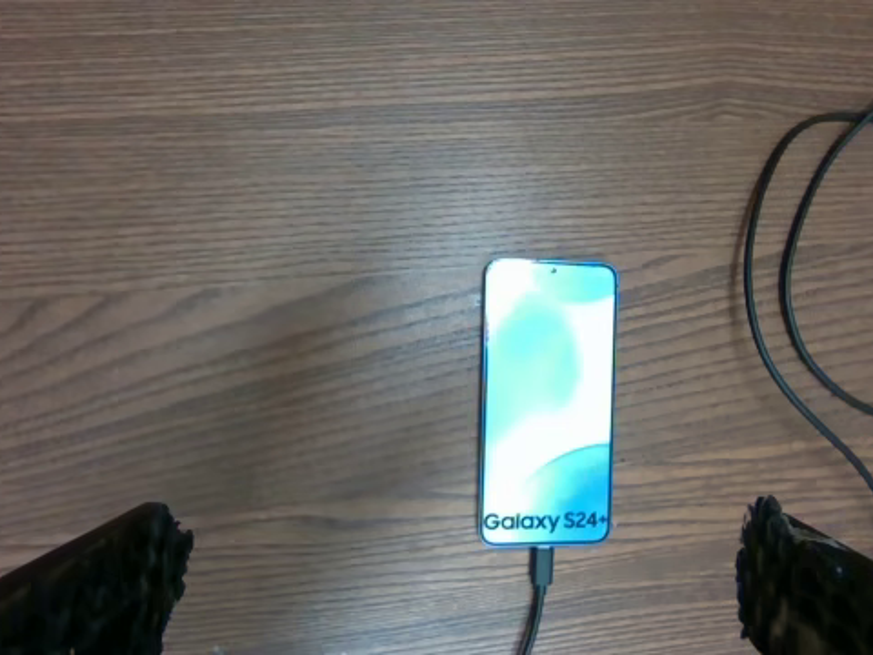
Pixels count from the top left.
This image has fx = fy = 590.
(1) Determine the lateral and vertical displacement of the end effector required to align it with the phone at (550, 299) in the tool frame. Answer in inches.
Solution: right 1.8 inches, then down 2.3 inches
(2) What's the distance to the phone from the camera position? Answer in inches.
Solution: 12.9 inches
